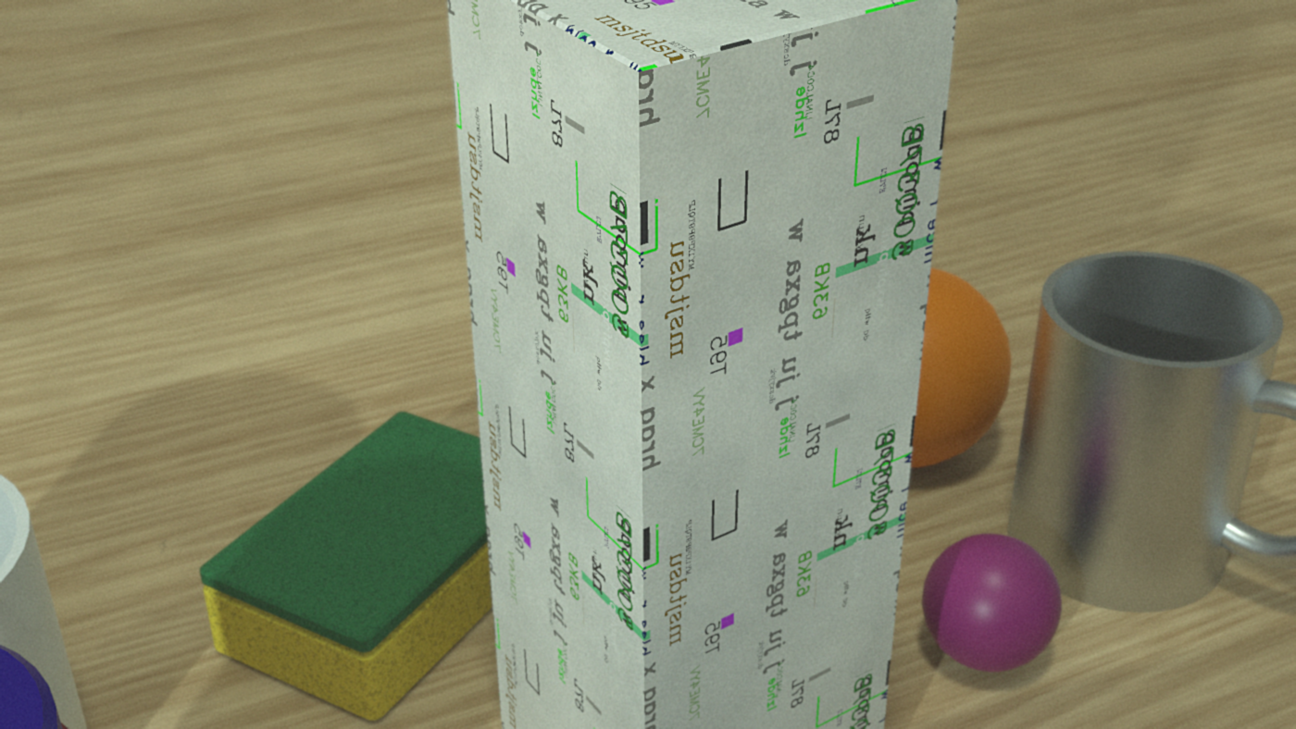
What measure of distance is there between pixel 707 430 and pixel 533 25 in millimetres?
88

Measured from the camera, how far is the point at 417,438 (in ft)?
1.67

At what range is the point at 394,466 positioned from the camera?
1.631 ft

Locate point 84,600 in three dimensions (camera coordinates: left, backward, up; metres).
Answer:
(0.176, -0.493, -0.074)

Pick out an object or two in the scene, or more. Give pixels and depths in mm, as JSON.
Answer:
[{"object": "ball", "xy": [991, 602], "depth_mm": 441}]

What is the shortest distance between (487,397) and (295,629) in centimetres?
11.4

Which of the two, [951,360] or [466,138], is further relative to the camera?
[951,360]

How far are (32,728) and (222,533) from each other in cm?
24.8

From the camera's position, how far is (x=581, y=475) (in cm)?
34.4

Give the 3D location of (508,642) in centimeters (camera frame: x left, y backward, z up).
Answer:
(3.6, -41.4, -7.3)

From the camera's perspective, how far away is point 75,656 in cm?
47.2

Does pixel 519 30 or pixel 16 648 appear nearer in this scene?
pixel 519 30

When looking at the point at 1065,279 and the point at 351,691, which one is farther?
the point at 1065,279

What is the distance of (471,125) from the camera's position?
13.25 inches

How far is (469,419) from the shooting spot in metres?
0.58

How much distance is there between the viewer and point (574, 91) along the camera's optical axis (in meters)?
0.29

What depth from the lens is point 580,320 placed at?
321 millimetres
